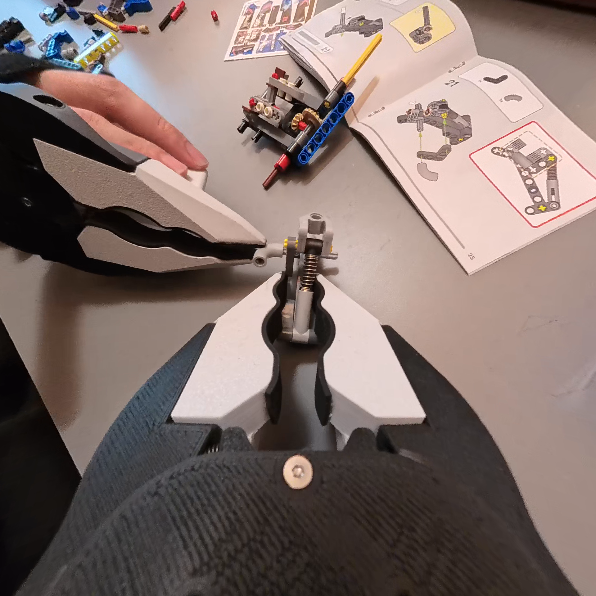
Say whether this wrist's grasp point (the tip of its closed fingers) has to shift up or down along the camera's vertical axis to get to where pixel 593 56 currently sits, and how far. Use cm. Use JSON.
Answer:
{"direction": "up", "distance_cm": 14.2}

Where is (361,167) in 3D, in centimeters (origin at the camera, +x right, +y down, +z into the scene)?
(4.4, -9.1, 17.4)

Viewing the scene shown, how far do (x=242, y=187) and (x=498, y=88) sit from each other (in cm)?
18.2

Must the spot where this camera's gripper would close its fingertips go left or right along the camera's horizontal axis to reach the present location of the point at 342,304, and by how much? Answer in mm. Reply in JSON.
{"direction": "right", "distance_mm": 19}

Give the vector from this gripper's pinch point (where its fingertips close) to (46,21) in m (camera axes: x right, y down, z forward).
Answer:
(-0.337, -0.356, 0.183)

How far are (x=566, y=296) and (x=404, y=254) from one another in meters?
0.08

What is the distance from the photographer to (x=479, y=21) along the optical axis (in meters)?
0.19

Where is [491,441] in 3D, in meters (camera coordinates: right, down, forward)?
(0.045, 0.034, 0.059)

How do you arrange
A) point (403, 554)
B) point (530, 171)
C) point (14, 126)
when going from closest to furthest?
point (403, 554) < point (14, 126) < point (530, 171)

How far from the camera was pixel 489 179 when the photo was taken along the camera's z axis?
0.494 ft

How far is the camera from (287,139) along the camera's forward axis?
17.9 centimetres

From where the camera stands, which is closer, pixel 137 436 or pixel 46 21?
pixel 137 436

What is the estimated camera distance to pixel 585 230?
0.13 metres

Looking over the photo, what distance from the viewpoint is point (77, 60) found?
0.906 ft

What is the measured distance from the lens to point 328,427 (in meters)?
0.13

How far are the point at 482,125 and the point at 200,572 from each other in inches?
9.23

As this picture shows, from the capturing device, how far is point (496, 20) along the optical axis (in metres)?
0.19

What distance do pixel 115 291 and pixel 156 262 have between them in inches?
2.72

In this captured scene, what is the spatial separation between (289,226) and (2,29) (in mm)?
516

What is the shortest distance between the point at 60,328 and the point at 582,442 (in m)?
0.31

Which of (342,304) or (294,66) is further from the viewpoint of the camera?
(294,66)

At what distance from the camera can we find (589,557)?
10.0 cm

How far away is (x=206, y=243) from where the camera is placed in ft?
0.47

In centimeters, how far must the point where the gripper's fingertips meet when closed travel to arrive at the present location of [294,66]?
19.6

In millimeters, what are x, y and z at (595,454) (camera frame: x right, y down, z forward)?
(129, 68, 108)

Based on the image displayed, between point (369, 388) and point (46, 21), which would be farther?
point (46, 21)

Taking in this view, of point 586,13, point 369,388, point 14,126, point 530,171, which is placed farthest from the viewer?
point 586,13
